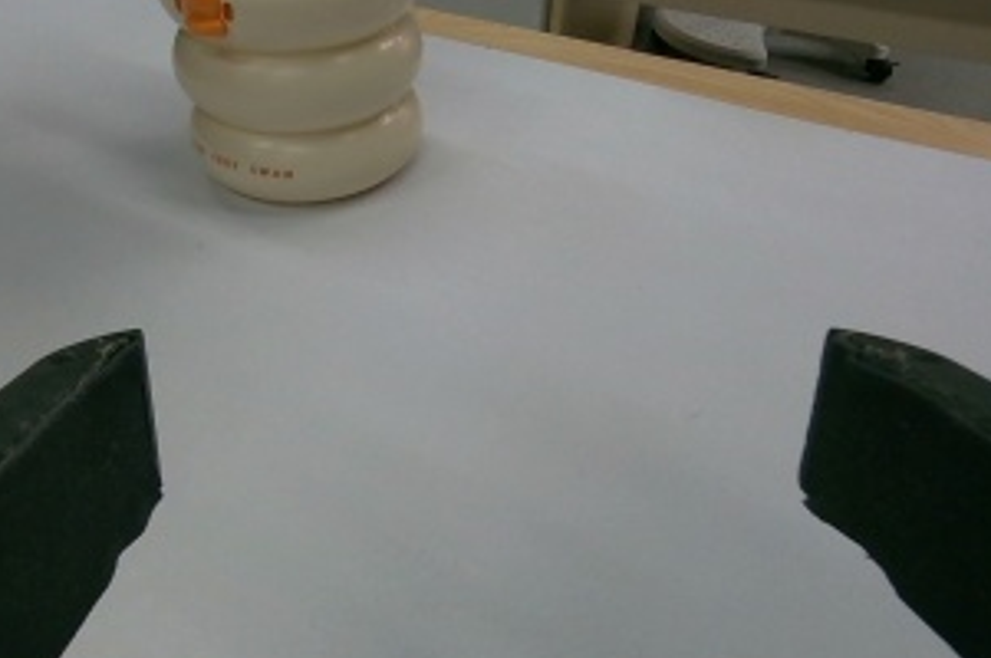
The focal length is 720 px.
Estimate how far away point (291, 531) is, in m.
0.189
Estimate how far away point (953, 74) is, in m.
1.798
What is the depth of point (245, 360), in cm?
23.7
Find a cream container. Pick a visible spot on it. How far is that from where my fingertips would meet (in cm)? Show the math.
Where the fingertips would meet: at (472, 366), depth: about 11.2 cm
Cream container: at (297, 41), depth: about 25.4 cm
Ahead = object depth - fingertip depth = 25.4 - 11.2 = 14.2 cm
Right of the fingertips: about -5.1 cm
Down from the fingertips: about -10.6 cm
Distance = sqrt(ahead^2 + right^2 + down^2) = sqrt(14.2^2 + (-5.1)^2 + (-10.6)^2) = 18.4 cm
